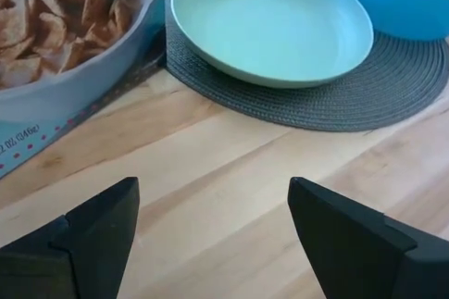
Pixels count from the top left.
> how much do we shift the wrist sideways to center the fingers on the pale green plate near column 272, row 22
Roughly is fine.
right 8 centimeters
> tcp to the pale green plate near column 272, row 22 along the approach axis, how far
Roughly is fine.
24 centimeters
